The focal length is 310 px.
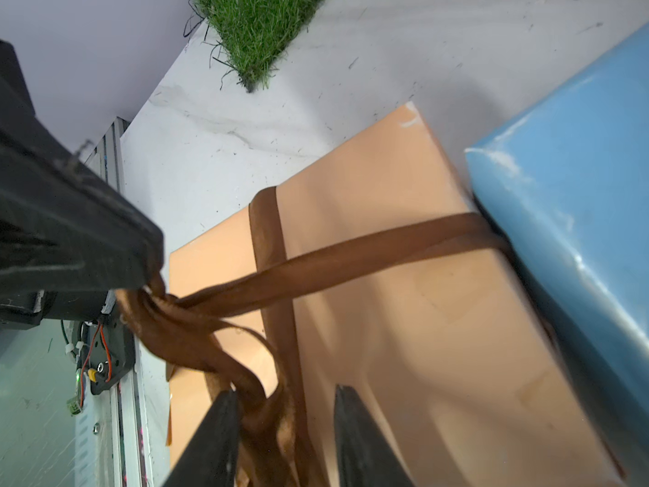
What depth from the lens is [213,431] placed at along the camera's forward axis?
0.074 m

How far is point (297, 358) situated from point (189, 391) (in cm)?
7.1

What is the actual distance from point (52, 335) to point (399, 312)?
52.1cm

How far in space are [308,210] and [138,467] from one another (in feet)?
0.893

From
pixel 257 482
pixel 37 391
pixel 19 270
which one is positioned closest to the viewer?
pixel 19 270

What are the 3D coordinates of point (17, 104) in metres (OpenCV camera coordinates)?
(-0.073, -0.031, 0.062)

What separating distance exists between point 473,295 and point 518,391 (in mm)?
26

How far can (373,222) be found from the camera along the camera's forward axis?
129mm

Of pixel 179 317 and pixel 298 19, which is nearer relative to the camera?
pixel 179 317

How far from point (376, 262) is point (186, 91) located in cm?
37.9

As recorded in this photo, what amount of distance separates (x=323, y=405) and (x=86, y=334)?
1.242 ft

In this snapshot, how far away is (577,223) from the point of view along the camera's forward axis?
87mm

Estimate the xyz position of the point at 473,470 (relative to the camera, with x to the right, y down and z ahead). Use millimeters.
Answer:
(40, 59, 96)

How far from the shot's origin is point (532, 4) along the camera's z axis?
18.5 cm

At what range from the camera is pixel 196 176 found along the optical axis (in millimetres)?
314

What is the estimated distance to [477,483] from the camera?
95 mm

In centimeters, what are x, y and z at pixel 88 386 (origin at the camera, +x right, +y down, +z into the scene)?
(-26.9, 15.2, 32.2)

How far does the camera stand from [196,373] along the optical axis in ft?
0.505

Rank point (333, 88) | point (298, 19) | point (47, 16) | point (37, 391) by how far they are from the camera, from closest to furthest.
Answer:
point (333, 88) < point (298, 19) < point (47, 16) < point (37, 391)

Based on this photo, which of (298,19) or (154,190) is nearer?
(298,19)

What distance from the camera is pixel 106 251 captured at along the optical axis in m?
0.064

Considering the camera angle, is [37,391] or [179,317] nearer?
[179,317]

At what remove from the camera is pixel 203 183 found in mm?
305
